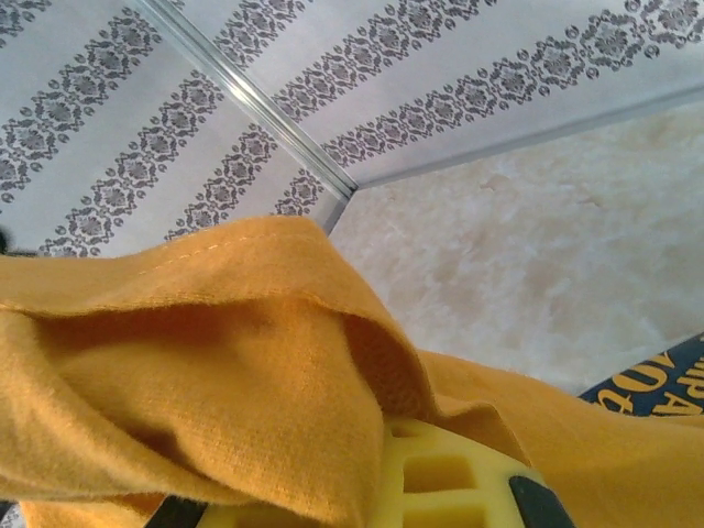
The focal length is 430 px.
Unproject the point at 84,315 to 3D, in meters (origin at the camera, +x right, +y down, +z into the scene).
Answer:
(-0.042, 0.007, 0.067)

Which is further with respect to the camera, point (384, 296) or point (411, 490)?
point (384, 296)

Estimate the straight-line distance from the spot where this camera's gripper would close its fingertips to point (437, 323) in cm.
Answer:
41.7

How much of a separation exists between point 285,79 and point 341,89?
0.378 ft

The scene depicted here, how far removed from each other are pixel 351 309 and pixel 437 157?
28.47 inches

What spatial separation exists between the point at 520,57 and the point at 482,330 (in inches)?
13.26

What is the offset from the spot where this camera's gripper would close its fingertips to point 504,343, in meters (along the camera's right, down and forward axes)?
(0.146, 0.037, 0.323)

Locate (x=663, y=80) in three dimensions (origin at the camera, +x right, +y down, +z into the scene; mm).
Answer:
(336, -203, 462)

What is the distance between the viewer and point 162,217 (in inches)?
29.46

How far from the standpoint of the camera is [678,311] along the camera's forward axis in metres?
0.32

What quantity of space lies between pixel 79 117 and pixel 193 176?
0.19 m

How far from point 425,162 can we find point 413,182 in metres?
0.06

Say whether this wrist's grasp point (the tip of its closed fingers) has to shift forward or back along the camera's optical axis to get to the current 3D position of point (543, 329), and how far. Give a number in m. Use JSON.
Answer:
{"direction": "forward", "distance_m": 0.301}

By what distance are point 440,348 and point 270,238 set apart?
1.379 ft

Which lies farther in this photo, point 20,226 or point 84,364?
point 20,226

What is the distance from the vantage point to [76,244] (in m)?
0.67

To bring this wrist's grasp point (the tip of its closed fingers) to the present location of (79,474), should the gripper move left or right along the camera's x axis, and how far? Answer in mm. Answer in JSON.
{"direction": "left", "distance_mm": 39}

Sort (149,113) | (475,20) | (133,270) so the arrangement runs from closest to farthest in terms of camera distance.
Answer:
(133,270)
(475,20)
(149,113)

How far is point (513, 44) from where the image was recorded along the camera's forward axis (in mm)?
512

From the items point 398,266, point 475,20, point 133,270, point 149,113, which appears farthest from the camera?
point 149,113

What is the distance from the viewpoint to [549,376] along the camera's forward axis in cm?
36.4

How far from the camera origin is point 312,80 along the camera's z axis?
0.73 m

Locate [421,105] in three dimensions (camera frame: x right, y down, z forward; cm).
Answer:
(10.7, -25.2, 66.3)

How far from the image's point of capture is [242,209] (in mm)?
834

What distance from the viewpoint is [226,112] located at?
2.670ft

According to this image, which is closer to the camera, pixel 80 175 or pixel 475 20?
pixel 475 20

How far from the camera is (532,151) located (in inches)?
21.96
